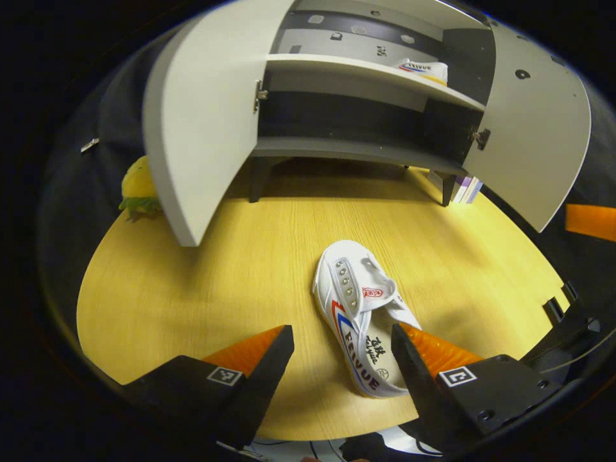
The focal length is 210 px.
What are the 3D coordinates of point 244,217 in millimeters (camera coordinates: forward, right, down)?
(351, -112, -27)

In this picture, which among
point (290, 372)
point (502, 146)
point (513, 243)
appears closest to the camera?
point (290, 372)

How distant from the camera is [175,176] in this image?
9.9 centimetres

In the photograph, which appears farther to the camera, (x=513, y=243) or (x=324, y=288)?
(x=513, y=243)

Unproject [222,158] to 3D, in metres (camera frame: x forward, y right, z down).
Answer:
(0.176, -0.085, -0.078)

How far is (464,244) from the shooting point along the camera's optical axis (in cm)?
33.5

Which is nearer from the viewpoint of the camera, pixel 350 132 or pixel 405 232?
pixel 405 232

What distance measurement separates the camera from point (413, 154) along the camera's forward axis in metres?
0.358

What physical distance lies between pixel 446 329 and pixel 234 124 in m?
0.386

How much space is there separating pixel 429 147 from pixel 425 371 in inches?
23.19

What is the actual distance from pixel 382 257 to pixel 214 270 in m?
0.246

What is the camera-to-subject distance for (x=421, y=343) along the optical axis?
0.097 metres

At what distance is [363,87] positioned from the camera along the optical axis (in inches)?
17.02

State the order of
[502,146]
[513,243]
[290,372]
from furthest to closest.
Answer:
[513,243], [502,146], [290,372]

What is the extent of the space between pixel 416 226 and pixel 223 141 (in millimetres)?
364

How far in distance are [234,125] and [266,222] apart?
19.3cm

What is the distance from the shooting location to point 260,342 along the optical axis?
117 mm

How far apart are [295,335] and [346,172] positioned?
0.447 m

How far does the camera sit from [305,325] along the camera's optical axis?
0.701 ft

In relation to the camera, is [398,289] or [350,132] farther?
[350,132]

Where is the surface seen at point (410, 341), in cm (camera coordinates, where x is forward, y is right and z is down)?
(10.2, 6.3, 8.2)

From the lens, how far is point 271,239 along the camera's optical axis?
1.033 feet

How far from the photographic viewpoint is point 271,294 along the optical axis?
243 mm
